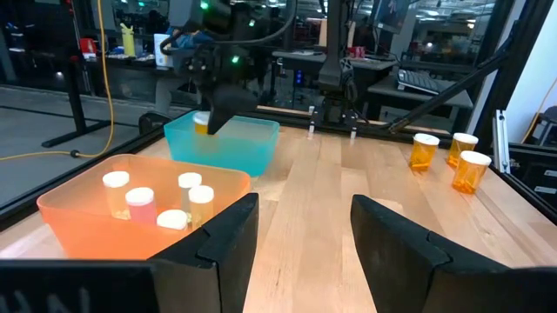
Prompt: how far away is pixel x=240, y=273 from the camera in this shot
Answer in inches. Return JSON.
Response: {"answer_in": 3.1}

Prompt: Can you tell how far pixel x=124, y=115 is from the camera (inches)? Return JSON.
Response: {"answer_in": 136.5}

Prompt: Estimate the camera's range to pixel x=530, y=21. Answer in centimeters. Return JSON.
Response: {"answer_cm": 58.0}

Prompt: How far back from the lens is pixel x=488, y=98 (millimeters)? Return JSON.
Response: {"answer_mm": 666}

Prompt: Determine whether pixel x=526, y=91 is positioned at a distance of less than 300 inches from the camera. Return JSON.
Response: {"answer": true}

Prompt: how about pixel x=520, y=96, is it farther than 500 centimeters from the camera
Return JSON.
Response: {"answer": false}

